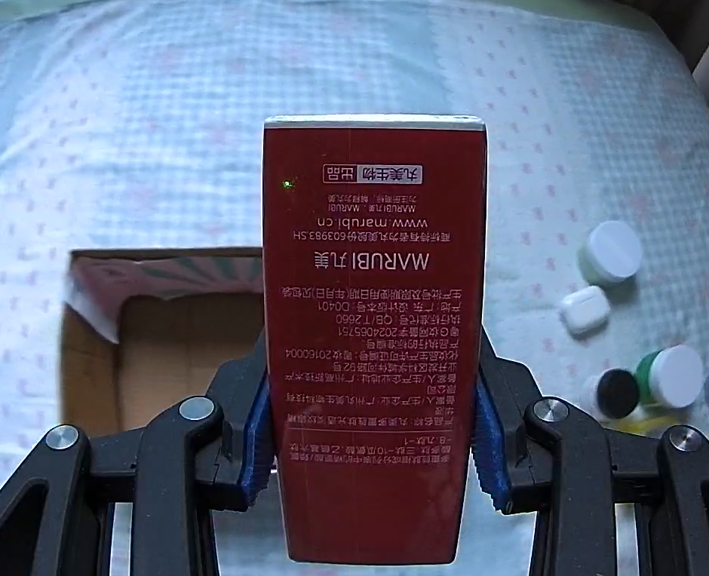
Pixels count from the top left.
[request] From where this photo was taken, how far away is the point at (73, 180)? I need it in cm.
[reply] 47.3 centimeters
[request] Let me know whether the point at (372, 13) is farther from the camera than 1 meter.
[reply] no
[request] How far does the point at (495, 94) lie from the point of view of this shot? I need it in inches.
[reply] 21.7 inches
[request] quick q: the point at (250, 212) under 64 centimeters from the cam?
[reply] yes
